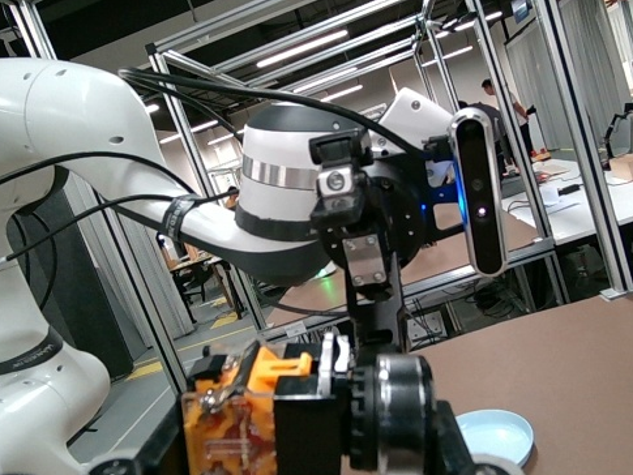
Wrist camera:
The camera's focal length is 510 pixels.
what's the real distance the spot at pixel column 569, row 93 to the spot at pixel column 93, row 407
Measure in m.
1.159
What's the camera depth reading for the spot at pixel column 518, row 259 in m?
1.913
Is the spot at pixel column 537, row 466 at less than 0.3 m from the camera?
no
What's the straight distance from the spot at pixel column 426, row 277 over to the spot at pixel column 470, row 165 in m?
1.741
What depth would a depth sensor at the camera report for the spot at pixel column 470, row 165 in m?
0.305
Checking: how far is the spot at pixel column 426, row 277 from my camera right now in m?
1.999
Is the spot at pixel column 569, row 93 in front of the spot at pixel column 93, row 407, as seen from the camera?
no
